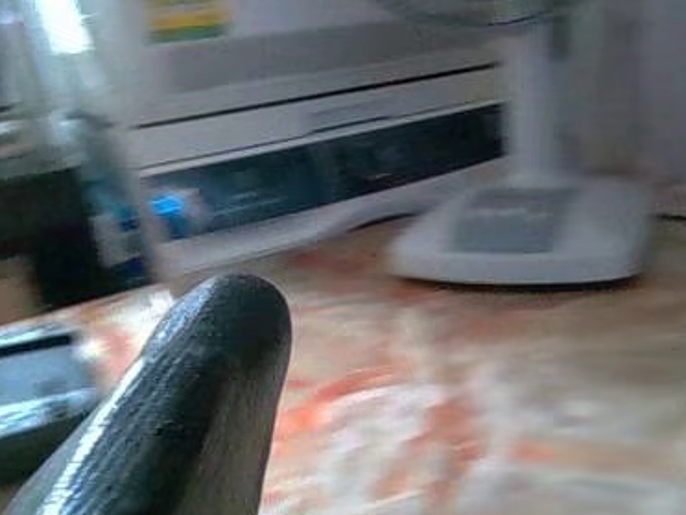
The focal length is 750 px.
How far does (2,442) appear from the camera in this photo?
498mm

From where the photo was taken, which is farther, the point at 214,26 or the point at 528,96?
the point at 214,26

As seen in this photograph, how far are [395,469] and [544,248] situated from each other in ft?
0.957

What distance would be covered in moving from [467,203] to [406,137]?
13.52 inches

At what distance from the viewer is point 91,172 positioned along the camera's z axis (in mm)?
1033

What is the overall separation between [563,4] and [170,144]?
515mm

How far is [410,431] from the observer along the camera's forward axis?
48.2 cm

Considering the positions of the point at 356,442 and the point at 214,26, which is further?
the point at 214,26

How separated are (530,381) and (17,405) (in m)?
0.356

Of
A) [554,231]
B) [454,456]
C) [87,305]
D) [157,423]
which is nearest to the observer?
[157,423]

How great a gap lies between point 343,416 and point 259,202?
0.536 m

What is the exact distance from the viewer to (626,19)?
975mm

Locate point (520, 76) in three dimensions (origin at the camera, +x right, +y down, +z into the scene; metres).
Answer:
(0.185, -0.187, 0.759)

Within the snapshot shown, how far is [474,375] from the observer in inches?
21.09

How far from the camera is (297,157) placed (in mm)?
1020

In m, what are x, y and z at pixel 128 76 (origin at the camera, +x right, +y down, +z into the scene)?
(-0.248, -0.211, 0.923)

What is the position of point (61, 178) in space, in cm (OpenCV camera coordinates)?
(-35.6, -10.1, 101.5)

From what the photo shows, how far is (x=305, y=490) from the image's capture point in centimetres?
44.2

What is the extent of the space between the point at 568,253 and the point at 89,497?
0.619 meters

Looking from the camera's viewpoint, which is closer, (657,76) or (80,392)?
(80,392)

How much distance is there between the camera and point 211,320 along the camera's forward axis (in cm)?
9.1

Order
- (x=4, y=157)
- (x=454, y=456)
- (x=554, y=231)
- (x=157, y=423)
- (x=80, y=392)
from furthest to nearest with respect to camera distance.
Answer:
(x=4, y=157) → (x=554, y=231) → (x=80, y=392) → (x=454, y=456) → (x=157, y=423)

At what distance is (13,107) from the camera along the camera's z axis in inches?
42.26
